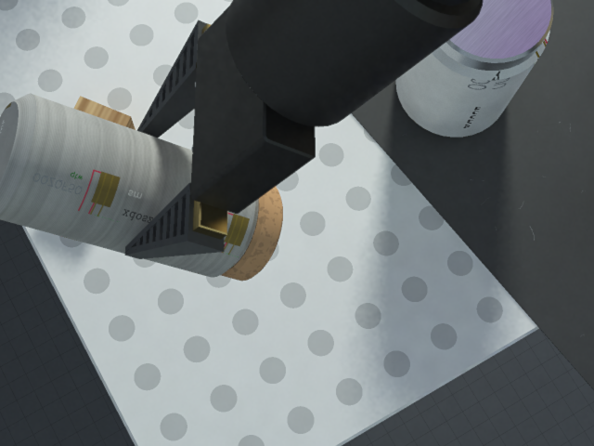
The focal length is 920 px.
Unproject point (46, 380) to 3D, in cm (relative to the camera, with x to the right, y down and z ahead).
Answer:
(-40.0, 25.2, 145.6)

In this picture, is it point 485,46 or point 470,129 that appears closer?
point 485,46

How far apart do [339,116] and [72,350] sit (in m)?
1.208

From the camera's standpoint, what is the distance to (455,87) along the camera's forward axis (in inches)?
23.83

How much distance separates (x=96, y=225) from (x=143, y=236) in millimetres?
23

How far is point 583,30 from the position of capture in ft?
2.355

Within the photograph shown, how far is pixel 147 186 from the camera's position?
428mm

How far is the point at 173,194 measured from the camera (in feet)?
1.428

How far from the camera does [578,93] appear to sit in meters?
0.703

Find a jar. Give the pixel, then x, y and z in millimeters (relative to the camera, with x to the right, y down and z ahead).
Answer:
(107, 186), at (-87, -17, 418)

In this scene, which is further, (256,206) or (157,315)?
(157,315)

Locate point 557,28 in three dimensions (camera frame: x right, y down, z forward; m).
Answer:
(0.202, -0.151, 0.717)

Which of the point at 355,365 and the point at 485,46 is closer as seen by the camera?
the point at 485,46

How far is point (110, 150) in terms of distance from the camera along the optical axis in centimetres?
42.1

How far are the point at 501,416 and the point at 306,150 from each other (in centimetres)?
121.6

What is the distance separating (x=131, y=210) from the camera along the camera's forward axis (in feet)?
1.400

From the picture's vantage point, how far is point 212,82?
1.276 feet

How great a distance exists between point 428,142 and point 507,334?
0.151 metres
